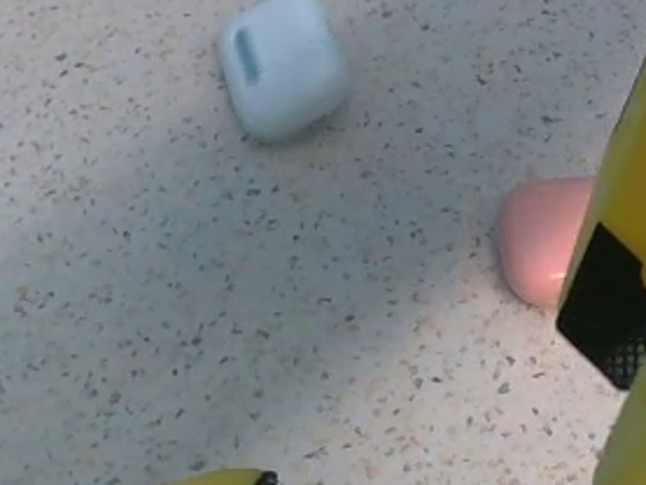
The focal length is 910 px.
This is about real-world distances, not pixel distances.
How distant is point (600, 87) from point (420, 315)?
0.122 metres

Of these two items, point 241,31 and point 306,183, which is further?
point 241,31

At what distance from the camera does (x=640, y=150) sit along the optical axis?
0.379 feet

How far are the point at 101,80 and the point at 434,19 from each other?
13.3cm

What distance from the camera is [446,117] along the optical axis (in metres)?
0.339

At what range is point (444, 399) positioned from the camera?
0.280 meters

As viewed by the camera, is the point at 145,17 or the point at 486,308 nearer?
the point at 486,308

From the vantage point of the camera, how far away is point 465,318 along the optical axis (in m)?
0.294

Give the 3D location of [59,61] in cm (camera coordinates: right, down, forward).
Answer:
(-10.2, -7.2, 37.4)

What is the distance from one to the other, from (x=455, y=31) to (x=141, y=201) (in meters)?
0.140

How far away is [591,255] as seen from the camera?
0.118 m

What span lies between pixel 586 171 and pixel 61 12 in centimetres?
22.4

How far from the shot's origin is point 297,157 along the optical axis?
337 mm

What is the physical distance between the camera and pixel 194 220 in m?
0.326

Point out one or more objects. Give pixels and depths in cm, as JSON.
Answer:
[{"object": "white charging case", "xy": [283, 64], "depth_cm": 34.6}, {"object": "salmon-pink pebble-shaped case", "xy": [544, 241], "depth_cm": 28.2}]

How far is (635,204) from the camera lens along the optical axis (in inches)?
4.58

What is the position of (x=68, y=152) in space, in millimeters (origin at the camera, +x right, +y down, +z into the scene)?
(-90, -33, 348)

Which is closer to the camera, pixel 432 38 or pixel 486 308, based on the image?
pixel 486 308
